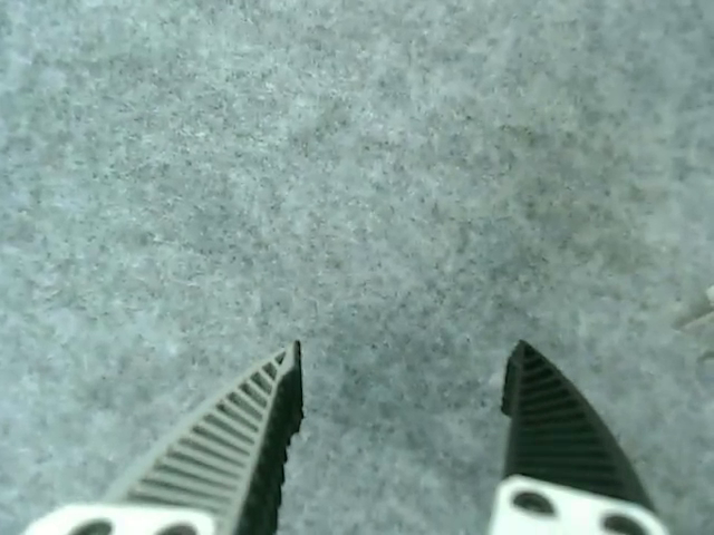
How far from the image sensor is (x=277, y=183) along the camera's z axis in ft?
0.498

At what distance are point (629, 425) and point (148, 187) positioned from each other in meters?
0.164

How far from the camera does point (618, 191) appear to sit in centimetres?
16.2

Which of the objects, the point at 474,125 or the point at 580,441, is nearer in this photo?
the point at 580,441

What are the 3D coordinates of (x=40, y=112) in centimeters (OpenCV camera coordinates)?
(-9.1, -4.5, 14.6)

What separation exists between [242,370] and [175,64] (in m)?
0.093

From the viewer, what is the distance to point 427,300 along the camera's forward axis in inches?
6.06

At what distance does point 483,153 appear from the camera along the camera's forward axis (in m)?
0.158

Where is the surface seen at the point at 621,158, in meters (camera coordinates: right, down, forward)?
(0.086, -0.035, 0.162)

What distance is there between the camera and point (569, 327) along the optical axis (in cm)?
15.7

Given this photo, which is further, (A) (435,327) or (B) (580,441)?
(A) (435,327)

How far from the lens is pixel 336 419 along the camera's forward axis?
0.492 ft

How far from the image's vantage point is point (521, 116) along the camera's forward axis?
16.0cm

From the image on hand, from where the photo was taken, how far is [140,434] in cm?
14.5

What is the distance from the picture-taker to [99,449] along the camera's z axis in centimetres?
14.3

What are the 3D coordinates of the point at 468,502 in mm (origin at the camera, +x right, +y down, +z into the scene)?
(34, 70, 152)

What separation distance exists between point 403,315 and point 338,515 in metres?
0.061

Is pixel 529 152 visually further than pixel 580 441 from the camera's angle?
Yes

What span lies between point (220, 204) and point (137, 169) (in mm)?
26

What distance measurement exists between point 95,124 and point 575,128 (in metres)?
0.146

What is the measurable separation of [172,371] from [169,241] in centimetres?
3.8
